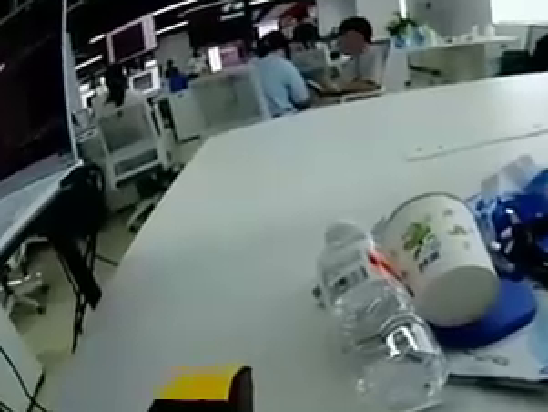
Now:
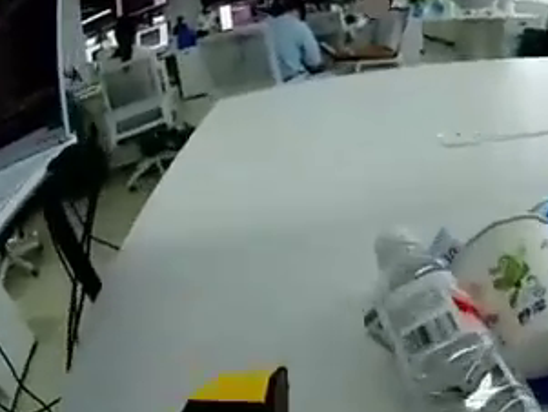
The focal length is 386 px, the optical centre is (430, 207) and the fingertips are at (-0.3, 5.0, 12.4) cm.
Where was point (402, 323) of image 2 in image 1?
[329, 279]
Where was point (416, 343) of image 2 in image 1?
[336, 291]
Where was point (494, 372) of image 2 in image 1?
[407, 324]
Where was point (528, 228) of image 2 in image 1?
[436, 202]
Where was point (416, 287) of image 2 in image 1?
[343, 252]
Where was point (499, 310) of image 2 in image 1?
[408, 267]
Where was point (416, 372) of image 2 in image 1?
[342, 324]
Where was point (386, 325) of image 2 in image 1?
[323, 288]
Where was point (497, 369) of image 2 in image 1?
[411, 321]
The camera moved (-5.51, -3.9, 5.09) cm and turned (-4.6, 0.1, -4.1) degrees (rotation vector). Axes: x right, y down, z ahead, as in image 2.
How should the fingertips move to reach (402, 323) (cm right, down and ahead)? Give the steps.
In image 1: (329, 279)
Lens distortion: small
Corrected for the turn = (329, 279) rotated by (4.6, -0.1, 4.1) degrees = (326, 240)
Disparity in y = 240 - 323 = -83 px
Pixels from centre = 240 - 207 = 33 px
Depth = (focal length * move down - pixels from centre * move ahead) / disparity = (386 * (-3.9) - 33 * 5.09) / (-83) = (-1505.4 - 167.97) / (-83) = -1673.37 / (-83) = 20.2 cm
Right of the camera ≈ -1.5 cm
Down from the camera ≈ 6.3 cm
From the fingertips = (right, down, depth) - fingertips = (-1.5, 6.3, 20.2) - (-0.3, 5.0, 12.4) = (-1.2, 1.3, 7.8) cm
If I closed now, would that point be between the fingertips? no
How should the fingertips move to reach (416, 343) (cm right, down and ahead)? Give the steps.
In image 1: (336, 291)
Lens distortion: small
Corrected for the turn = (336, 291) rotated by (4.6, -0.1, 4.1) degrees = (332, 252)
Disparity in y = 252 - 343 = -91 px
Pixels from centre = 252 - 207 = 45 px
Depth = (focal length * move down - pixels from centre * move ahead) / disparity = (386 * (-3.9) - 45 * 5.09) / (-91) = (-1505.4 - 229.05) / (-91) = -1734.45 / (-91) = 19.1 cm
Right of the camera ≈ -0.8 cm
Down from the camera ≈ 7.0 cm
From the fingertips = (right, down, depth) - fingertips = (-0.8, 7.0, 19.1) - (-0.3, 5.0, 12.4) = (-0.5, 2.0, 6.7) cm
If I closed now, would that point be between the fingertips? no
